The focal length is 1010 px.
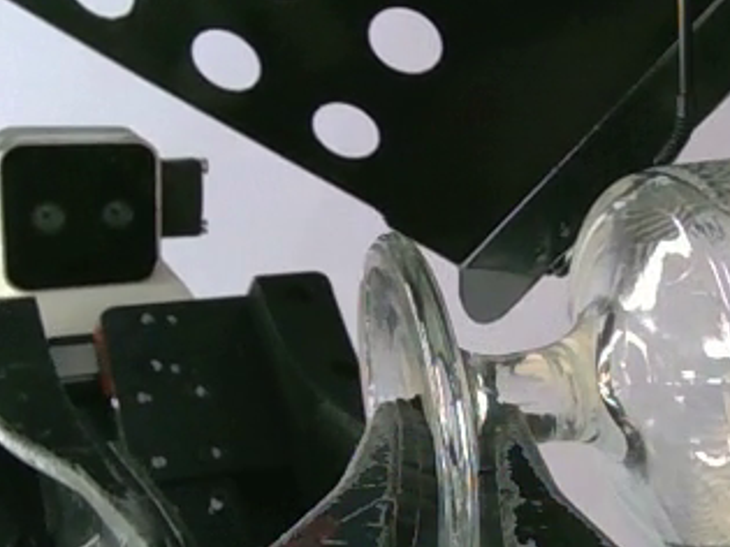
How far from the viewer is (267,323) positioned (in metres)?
0.26

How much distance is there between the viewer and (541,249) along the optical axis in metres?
0.30

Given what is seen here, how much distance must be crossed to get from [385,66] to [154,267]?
0.09m

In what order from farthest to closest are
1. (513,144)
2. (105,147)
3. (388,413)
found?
(513,144) → (105,147) → (388,413)

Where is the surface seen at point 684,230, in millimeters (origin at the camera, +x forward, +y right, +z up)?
(142, 47, 6)

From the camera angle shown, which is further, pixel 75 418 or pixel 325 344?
pixel 325 344

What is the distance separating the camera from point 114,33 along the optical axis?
0.33 meters

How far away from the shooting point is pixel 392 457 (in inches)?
4.54

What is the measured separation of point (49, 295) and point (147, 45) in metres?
0.09

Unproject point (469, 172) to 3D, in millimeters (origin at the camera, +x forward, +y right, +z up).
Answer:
(323, 34, 32)

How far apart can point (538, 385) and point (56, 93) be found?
715 millimetres

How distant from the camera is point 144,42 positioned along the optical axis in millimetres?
325

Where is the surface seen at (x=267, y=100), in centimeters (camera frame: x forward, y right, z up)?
(32.7, -3.0, 5.5)

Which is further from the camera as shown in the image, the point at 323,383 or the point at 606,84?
the point at 606,84

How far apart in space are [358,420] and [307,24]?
132 millimetres

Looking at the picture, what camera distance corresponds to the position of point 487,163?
12.50 inches

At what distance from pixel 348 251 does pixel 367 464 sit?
0.75 m

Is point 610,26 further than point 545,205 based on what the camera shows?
No

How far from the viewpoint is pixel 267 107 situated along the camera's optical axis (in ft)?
1.08

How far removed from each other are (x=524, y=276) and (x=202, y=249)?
0.56 meters

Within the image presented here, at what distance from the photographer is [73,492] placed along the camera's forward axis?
0.20 meters

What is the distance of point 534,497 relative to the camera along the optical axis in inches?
4.01

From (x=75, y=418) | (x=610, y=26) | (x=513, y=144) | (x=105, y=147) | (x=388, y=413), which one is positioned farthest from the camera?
(x=513, y=144)
